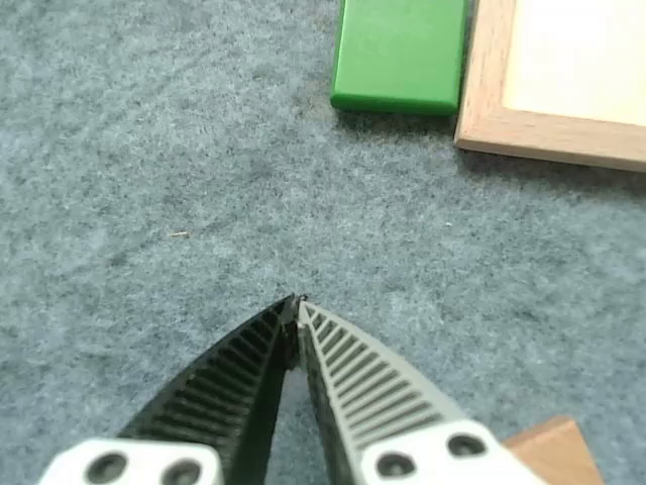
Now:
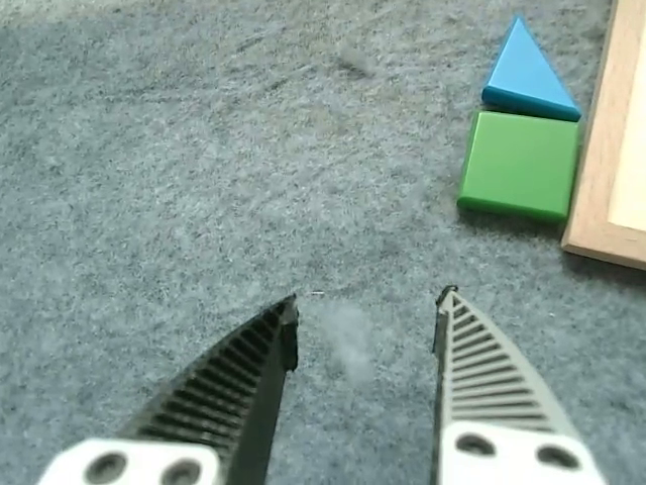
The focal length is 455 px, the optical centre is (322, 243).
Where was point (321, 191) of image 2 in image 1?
[169, 107]
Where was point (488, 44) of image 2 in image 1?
out of view
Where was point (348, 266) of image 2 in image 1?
[214, 196]
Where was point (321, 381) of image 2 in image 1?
[198, 336]
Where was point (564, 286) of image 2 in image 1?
[461, 189]
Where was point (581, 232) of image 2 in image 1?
[475, 123]
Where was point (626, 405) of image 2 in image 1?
[531, 313]
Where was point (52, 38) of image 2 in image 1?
out of view
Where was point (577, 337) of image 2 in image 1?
[477, 246]
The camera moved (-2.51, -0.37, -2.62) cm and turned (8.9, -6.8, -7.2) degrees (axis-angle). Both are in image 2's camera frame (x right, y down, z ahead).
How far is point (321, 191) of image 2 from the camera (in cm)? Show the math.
Match in image 1: (169, 107)
Lens distortion: small
Without the rotation = (169, 107) rotated by (-8.9, 6.8, 7.2) degrees = (244, 170)
Shift in x = 244 - 321 = -77 px
Pixels from centre = 244 - 322 = -78 px
Depth = (focal length · move right - pixels from centre · move ahead) / shift = (455 · (-2.51) - (-78) · (-2.62)) / (-77) = (-1142.05 - 204.36) / (-77) = -1346.41 / (-77) = 17.5 cm
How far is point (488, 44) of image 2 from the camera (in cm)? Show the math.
Match in image 1: out of view, so can't triangulate
Depth ≈ 17.9 cm
